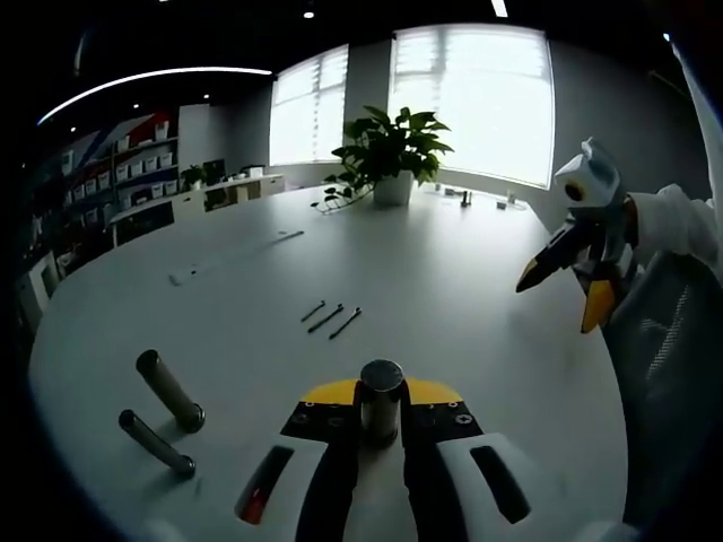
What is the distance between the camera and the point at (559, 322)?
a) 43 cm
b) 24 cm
b)
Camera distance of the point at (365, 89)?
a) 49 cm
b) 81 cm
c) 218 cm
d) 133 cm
c)
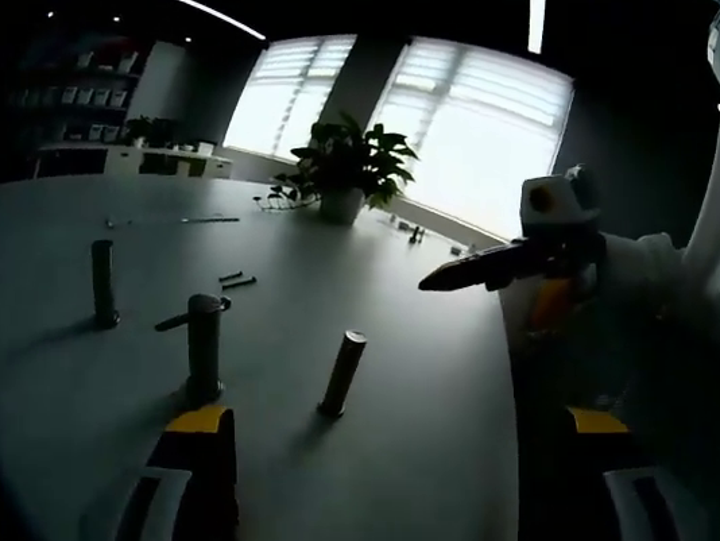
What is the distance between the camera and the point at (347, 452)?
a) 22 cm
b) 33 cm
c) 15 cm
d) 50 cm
c)
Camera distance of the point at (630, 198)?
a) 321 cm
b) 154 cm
b)
